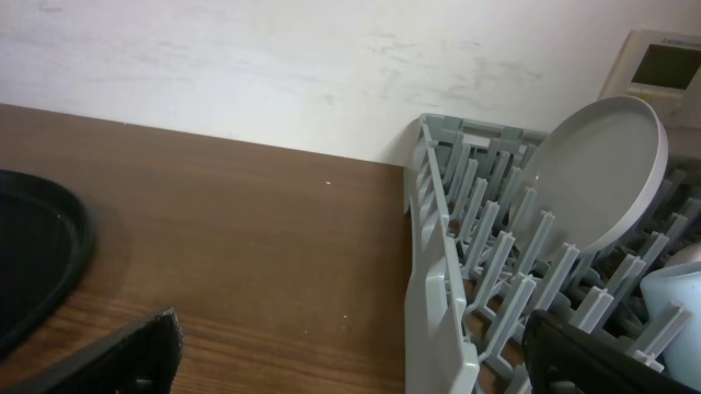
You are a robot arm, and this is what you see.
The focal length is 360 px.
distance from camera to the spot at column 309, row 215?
45.0 cm
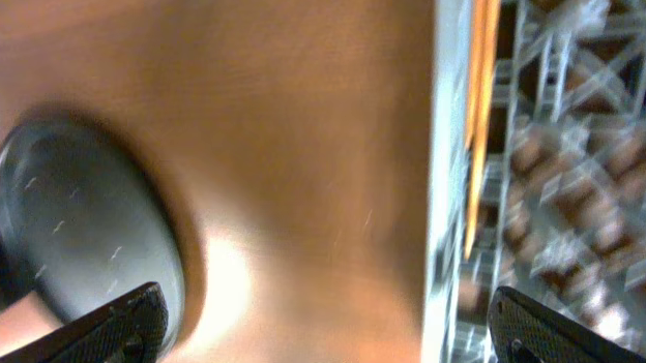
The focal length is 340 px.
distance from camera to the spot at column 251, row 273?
38.0 cm
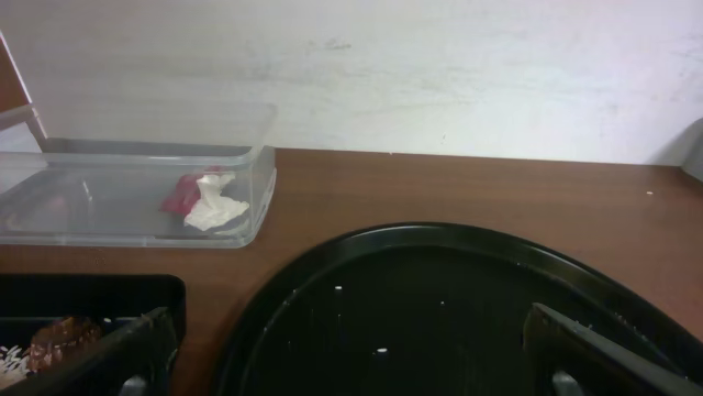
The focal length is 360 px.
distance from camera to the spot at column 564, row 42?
51.5 cm
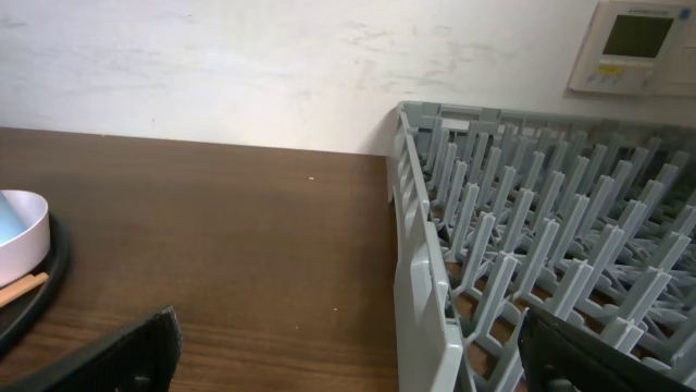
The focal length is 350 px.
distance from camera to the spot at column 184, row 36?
52.7 cm
